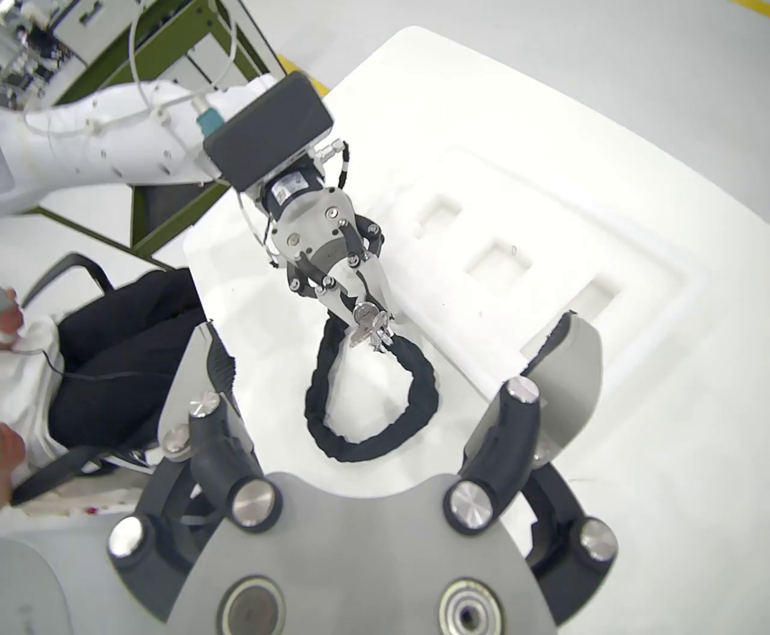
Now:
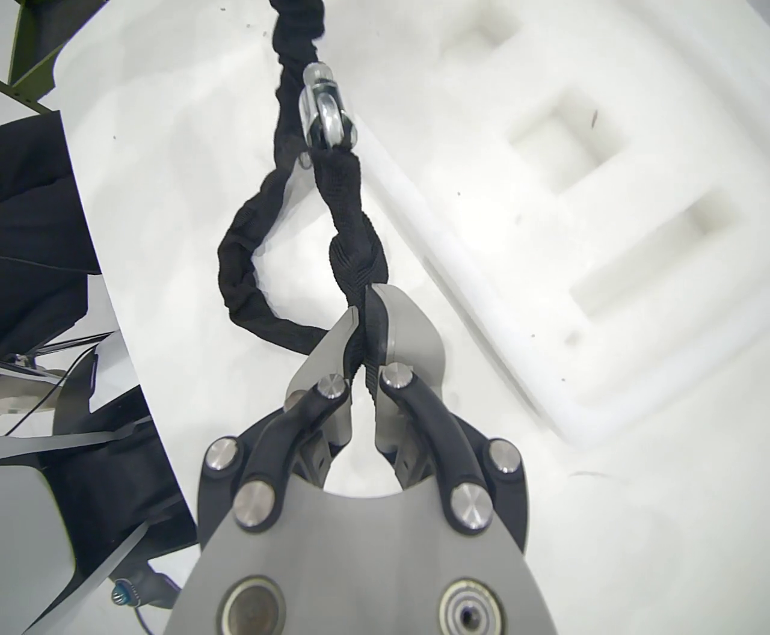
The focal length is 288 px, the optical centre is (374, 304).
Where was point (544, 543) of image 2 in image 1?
hidden
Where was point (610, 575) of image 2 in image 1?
[621, 565]
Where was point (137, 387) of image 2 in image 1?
hidden
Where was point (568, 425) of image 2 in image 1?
hidden
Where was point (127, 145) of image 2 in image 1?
[241, 295]
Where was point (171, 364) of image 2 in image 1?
[277, 436]
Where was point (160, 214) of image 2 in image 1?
[266, 337]
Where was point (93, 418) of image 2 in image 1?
[192, 506]
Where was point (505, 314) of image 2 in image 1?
[483, 371]
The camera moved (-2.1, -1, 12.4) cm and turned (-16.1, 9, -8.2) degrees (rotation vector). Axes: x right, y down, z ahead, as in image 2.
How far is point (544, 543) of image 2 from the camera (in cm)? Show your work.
Match in image 1: hidden, so can't triangulate
Depth by eye ≈ 18.0 cm
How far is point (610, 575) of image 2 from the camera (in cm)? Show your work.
Match in image 1: (621, 565)
Lens distortion: too large to triangulate
Depth by eye ≈ 16.8 cm
